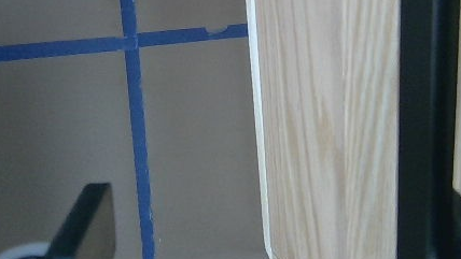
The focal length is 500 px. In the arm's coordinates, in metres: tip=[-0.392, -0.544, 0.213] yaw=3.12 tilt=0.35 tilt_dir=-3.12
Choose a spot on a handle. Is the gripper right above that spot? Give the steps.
Handle: pixel (423, 118)
Where the gripper would land: (148, 79)
Error right in the picture: about 0.018 m
Error up in the picture: about 0.036 m, ignoring height (the point only appears below the landing spot because of the viewpoint)
Picture right, in the arm's axes = (cos(yaw), sin(yaw)) = (cos(3.12), sin(3.12)) = (-1.000, 0.022)
Picture up, in the arm's axes = (-sin(yaw), cos(yaw)) = (-0.022, -1.000)
Move = error right * picture right + error up * picture up = 0.018 * (-1.000, 0.022) + 0.036 * (-0.022, -1.000) = (-0.019, -0.036) m
Goal = tip + move = (-0.392, -0.544) + (-0.019, -0.036) = (-0.411, -0.580) m
Length of the move = sqrt((-0.019)^2 + (-0.036)^2) = 0.041 m
Lined up (within 0.02 m)? 0.041 >= 0.02, so no
